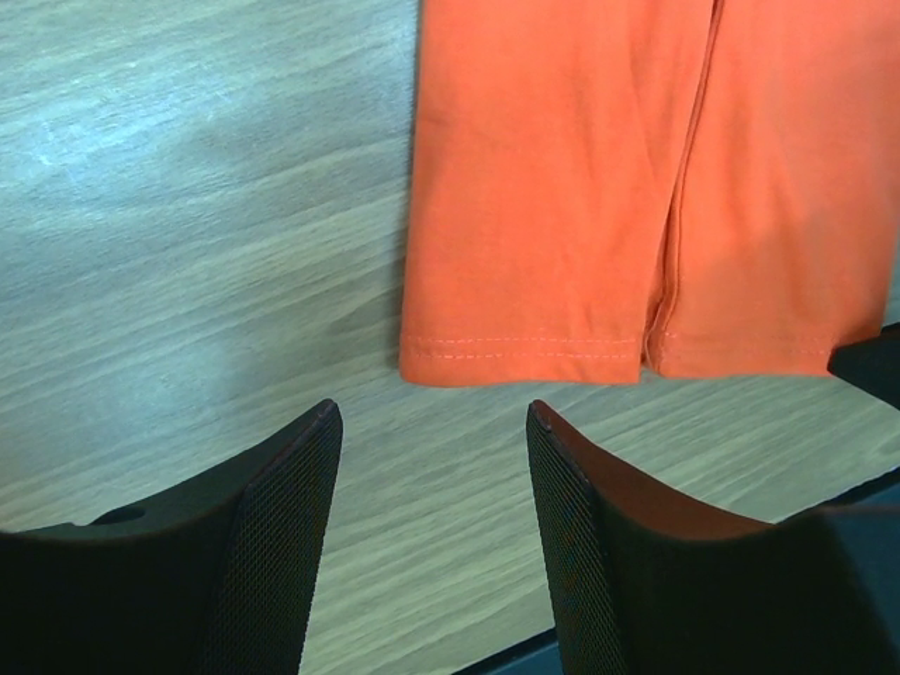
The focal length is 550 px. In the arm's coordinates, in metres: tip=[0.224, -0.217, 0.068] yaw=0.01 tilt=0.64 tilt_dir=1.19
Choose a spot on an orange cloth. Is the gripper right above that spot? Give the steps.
Orange cloth: pixel (657, 182)
Going straight down, the gripper lands at: (399, 361)
Offset right in the picture ≈ 0.098 m
Offset up in the picture ≈ 0.059 m
Picture right, in the arm's axes = (cos(yaw), sin(yaw)) = (cos(0.01), sin(0.01)) = (1.000, 0.010)
Picture up, in the arm's axes = (-sin(yaw), cos(yaw)) = (-0.010, 1.000)
Move = offset right · picture right + offset up · picture up = 0.098 · (1.000, 0.010) + 0.059 · (-0.010, 1.000) = (0.097, 0.060) m
Goal = tip + move = (0.224, -0.217) + (0.097, 0.060) = (0.321, -0.157) m
Distance to move = √(0.097² + 0.060²) = 0.114 m
Lined up (within 0.02 m)? 0.114 ≥ 0.02, so no
